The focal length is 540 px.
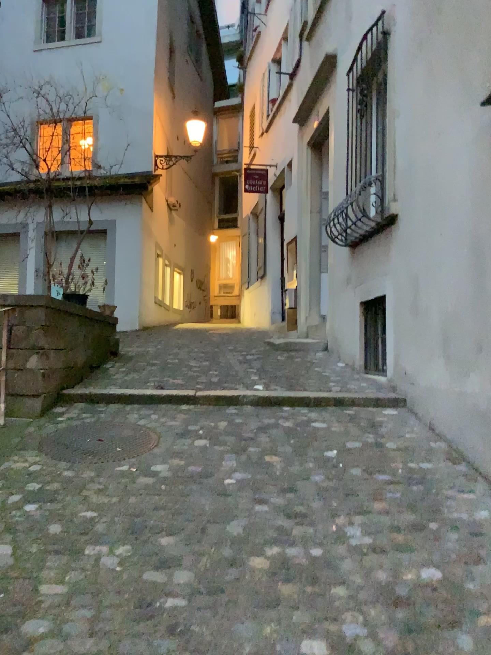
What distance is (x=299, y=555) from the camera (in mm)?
2277

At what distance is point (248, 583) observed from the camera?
6.78 ft

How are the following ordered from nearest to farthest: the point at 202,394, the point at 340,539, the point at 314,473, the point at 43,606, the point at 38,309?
the point at 43,606, the point at 340,539, the point at 314,473, the point at 38,309, the point at 202,394

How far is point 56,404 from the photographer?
4066 mm

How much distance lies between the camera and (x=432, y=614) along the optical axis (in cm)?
195

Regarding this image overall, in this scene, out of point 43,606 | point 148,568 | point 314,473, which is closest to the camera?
point 43,606

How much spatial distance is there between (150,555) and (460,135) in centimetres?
293

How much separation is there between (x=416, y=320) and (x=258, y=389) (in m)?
1.44

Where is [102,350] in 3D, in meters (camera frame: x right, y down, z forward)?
(-1.30, 0.28, 4.97)

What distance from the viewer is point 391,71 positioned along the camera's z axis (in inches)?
182

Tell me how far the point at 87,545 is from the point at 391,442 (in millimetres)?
2138

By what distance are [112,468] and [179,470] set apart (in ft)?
1.21

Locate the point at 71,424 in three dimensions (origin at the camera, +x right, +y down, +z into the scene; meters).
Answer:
(-1.17, 0.71, 3.67)

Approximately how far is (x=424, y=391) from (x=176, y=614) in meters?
2.63

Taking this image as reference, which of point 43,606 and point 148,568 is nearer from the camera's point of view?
point 43,606

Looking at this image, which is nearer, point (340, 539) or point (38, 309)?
point (340, 539)

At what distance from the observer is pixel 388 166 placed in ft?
15.6

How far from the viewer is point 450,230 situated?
11.4 ft

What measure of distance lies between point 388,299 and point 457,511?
2560mm

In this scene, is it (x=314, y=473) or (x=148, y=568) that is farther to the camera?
(x=314, y=473)

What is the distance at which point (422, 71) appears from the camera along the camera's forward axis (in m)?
4.02

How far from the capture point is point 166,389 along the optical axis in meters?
4.54

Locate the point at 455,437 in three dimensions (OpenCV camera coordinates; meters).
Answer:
(1.29, 0.72, 3.33)
